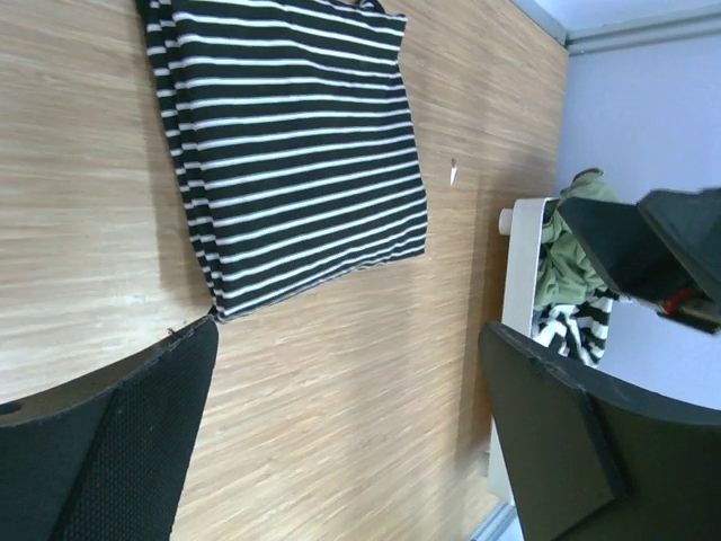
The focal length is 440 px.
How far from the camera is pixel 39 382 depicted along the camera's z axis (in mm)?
205

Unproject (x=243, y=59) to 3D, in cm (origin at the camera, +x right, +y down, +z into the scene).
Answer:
(-6.0, -10.8, 22.2)

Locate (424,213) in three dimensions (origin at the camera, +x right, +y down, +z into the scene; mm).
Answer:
(48, -45, 337)

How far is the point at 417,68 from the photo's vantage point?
38.0cm

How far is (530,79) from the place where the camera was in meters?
0.556

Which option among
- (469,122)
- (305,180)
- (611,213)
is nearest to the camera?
(305,180)

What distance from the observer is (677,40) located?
60.0 cm

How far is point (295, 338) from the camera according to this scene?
32.3 centimetres

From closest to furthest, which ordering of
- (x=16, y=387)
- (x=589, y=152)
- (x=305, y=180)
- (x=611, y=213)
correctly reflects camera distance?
(x=16, y=387), (x=305, y=180), (x=611, y=213), (x=589, y=152)

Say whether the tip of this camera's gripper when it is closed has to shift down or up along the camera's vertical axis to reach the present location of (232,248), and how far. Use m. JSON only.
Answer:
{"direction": "up", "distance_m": 0.031}

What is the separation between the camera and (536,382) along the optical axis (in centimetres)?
10.4

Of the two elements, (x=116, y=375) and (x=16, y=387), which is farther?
(x=16, y=387)

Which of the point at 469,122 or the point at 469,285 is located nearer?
the point at 469,122

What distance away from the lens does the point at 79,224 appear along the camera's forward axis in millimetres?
208

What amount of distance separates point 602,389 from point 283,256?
19.1 centimetres

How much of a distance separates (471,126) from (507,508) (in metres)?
0.625

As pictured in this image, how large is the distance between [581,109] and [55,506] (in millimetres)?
789

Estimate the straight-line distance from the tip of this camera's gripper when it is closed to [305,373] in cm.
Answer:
20.0

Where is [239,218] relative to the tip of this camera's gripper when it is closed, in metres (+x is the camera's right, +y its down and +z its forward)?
(-0.059, -0.046, 0.077)

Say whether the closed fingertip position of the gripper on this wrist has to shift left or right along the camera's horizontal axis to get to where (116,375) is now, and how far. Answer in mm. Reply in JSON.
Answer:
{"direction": "left", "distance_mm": 48}

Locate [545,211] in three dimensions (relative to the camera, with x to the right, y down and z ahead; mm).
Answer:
(210, -70, 502)

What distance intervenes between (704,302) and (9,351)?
14.14 inches

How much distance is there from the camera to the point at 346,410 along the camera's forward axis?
1.246ft

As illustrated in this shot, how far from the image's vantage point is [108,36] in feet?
0.671

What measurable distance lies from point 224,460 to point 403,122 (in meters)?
0.266

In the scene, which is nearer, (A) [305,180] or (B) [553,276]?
(A) [305,180]

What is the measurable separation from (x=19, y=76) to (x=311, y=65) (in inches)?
5.48
